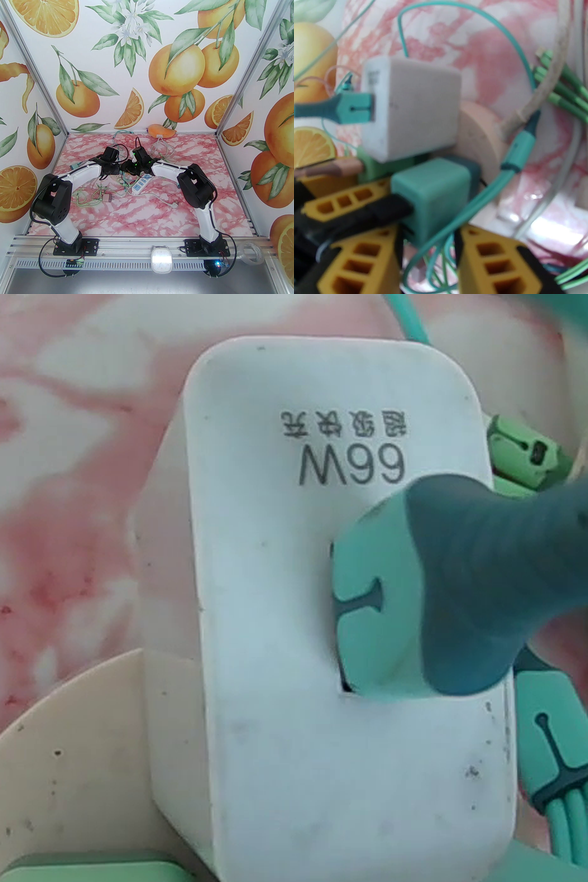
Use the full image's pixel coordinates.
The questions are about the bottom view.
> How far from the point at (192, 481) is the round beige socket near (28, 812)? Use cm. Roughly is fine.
about 5 cm
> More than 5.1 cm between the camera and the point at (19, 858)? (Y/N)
Y
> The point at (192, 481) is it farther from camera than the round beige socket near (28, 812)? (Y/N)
N
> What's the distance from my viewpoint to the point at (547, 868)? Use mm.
about 89 mm
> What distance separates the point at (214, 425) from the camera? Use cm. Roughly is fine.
about 7 cm
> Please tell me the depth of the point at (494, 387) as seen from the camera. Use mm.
about 170 mm
